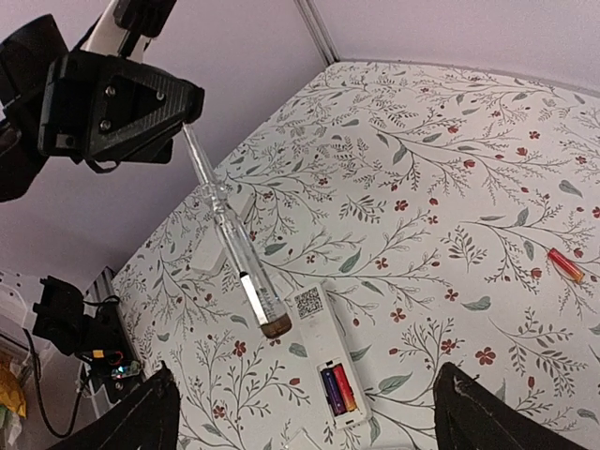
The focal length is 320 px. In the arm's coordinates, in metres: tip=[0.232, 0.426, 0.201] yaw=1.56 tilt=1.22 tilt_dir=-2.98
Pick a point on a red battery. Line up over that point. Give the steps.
Red battery: at (338, 370)
Where the gripper would land: (403, 425)
Error right in the image: about -0.047 m
Error up in the image: about 0.056 m
Image right, in the arm's axes = (cos(yaw), sin(yaw)) = (cos(1.56), sin(1.56)) = (0.011, 1.000)
Image up, in the arm's axes = (-sin(yaw), cos(yaw)) = (-1.000, 0.011)
Move = error right * image right + error up * image up = -0.047 * (0.011, 1.000) + 0.056 * (-1.000, 0.011) = (-0.057, -0.046) m
Target = tip + move = (0.232, 0.426) + (-0.057, -0.046) = (0.175, 0.380) m
Distance to move = sqrt((-0.057)^2 + (-0.046)^2) = 0.073 m
Lined up before the move (within 0.02 m)? 0.073 >= 0.02, so no
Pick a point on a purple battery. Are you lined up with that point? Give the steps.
Purple battery: at (334, 396)
Where the gripper would land: (403, 425)
Error right in the image: about -0.052 m
Error up in the image: about 0.032 m
Image right, in the arm's axes = (cos(yaw), sin(yaw)) = (cos(1.56), sin(1.56)) = (0.011, 1.000)
Image up, in the arm's axes = (-sin(yaw), cos(yaw)) = (-1.000, 0.011)
Move = error right * image right + error up * image up = -0.052 * (0.011, 1.000) + 0.032 * (-1.000, 0.011) = (-0.033, -0.052) m
Target = tip + move = (0.232, 0.426) + (-0.033, -0.052) = (0.199, 0.374) m
Distance to move = sqrt((-0.033)^2 + (-0.052)^2) = 0.062 m
Lined up (within 0.02 m)? 0.062 >= 0.02, so no
